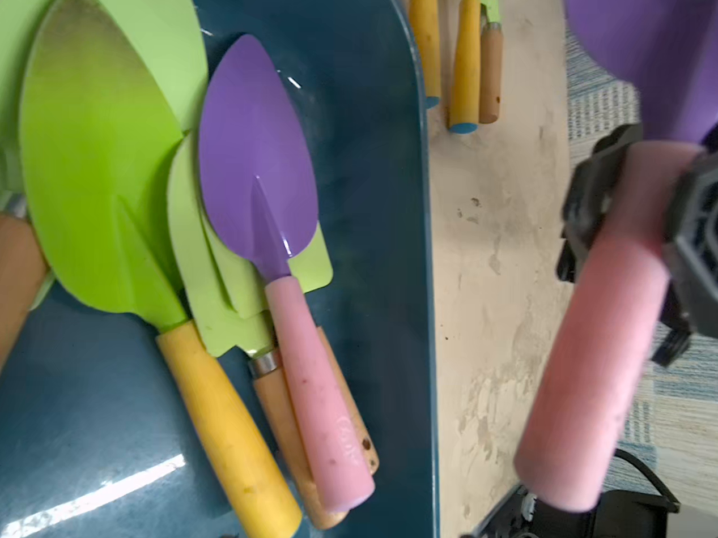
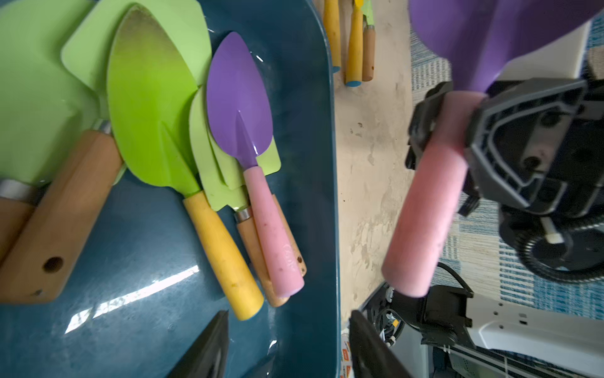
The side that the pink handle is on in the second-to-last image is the right.
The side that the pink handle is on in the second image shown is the right.
